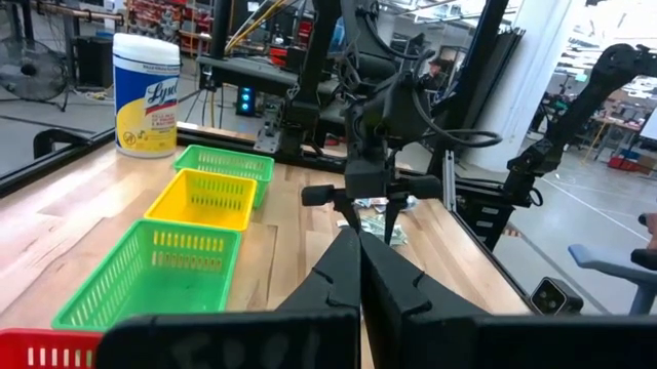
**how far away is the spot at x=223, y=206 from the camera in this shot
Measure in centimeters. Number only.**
57.1

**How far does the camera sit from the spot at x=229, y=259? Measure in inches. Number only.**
15.7

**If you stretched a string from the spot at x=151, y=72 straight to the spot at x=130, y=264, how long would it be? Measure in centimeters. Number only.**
40.7

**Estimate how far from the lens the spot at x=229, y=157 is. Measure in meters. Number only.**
0.667

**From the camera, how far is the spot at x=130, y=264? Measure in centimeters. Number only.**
37.4

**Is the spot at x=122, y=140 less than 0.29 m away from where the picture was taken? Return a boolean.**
False

